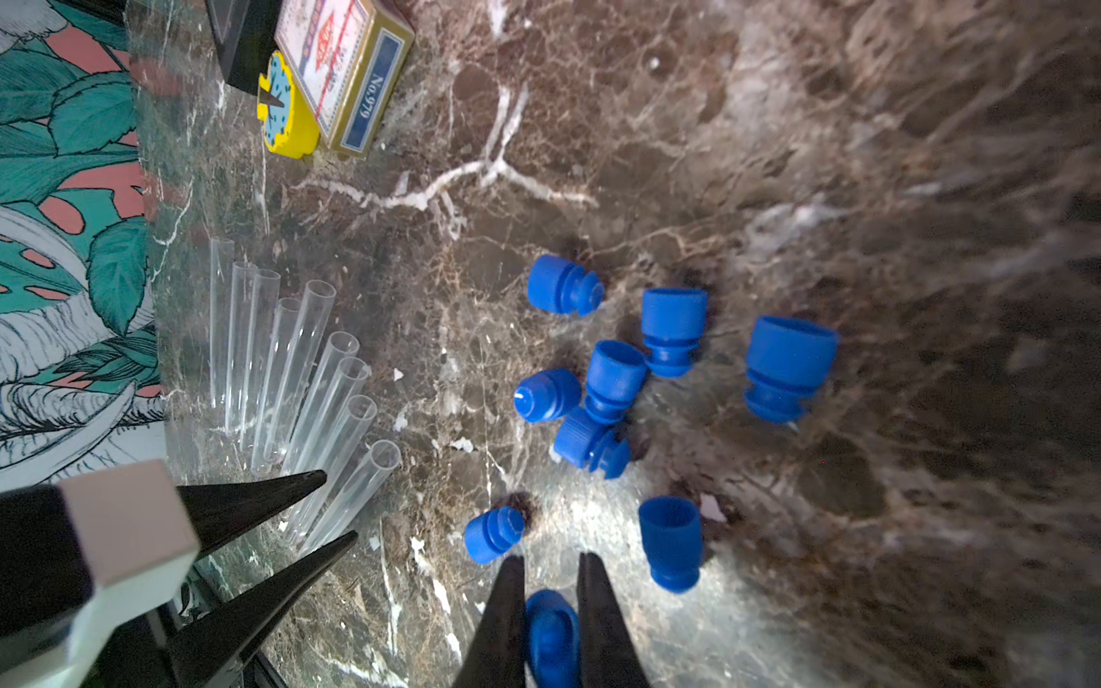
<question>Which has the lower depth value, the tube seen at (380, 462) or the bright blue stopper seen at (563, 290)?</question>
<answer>The bright blue stopper</answer>
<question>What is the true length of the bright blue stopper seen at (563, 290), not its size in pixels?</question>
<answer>About 2.2 centimetres</answer>
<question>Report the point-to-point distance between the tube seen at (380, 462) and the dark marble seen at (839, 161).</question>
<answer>About 21.5 centimetres</answer>
